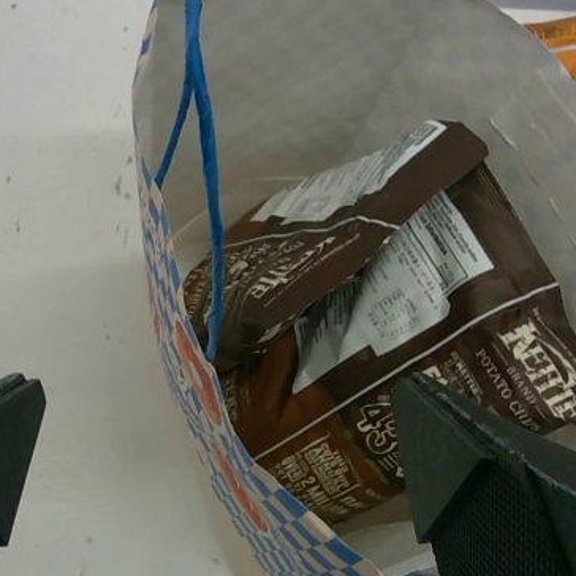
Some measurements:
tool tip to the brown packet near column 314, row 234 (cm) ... 18.8
